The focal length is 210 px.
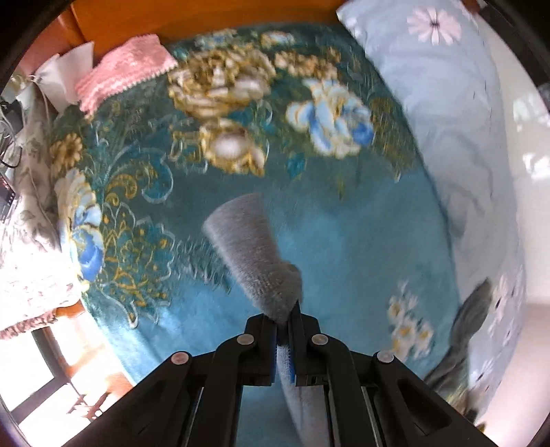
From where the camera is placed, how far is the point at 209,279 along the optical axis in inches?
11.62

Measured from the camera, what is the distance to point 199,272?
0.292 metres

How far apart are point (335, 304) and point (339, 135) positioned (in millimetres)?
318

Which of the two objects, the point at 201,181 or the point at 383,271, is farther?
the point at 383,271

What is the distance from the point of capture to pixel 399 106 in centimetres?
42.6

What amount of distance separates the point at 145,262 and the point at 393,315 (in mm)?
471

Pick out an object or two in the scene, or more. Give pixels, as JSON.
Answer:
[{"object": "soft grey knitted garment", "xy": [252, 254]}]

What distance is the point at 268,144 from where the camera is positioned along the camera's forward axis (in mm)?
335

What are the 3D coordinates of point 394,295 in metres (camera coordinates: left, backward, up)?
(-0.244, -0.375, -0.122)

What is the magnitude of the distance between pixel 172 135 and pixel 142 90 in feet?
0.481

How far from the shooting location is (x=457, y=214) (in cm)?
38.6

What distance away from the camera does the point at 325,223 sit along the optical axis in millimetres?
350

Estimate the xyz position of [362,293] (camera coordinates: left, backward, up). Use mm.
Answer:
(-157, -355, -106)

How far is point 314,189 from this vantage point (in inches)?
13.79

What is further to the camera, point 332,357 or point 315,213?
point 315,213

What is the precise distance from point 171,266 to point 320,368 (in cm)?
27.8

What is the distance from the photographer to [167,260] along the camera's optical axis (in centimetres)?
28.2
